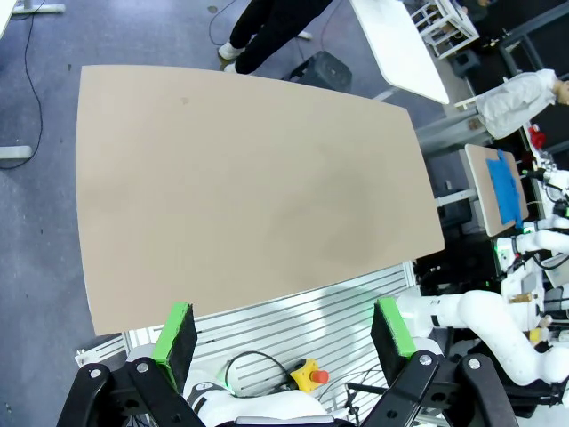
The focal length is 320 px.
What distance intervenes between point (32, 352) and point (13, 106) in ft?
3.927

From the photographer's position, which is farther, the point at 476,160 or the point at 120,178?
the point at 476,160

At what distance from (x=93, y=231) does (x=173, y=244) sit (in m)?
0.168

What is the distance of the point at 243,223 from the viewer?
73.1 cm

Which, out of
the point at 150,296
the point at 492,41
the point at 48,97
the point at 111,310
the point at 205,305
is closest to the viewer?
the point at 111,310

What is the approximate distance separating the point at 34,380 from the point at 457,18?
4825mm

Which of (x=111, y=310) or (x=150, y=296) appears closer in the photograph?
(x=111, y=310)

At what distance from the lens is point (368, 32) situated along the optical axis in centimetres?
126.6

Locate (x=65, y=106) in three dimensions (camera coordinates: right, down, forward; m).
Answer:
(-1.110, -0.578, 1.314)

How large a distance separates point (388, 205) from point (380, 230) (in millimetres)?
104

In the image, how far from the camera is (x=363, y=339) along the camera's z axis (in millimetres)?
1020

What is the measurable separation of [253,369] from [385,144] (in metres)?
0.851

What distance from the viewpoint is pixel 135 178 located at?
24.45 inches

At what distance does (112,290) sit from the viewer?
0.548 m

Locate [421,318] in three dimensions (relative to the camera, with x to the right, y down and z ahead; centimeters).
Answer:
(48.6, 34.7, 102.0)

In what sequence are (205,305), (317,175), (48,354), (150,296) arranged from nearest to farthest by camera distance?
1. (150,296)
2. (205,305)
3. (317,175)
4. (48,354)

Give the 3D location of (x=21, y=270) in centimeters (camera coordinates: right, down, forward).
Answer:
(-114.9, 22.6, 107.6)

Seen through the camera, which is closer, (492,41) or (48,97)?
(48,97)

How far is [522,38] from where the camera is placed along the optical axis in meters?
3.236

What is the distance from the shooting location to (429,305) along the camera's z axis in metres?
1.001

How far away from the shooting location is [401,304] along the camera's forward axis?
1104 millimetres

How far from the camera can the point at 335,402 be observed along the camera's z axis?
2.991 ft

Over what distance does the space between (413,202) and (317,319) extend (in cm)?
54.4
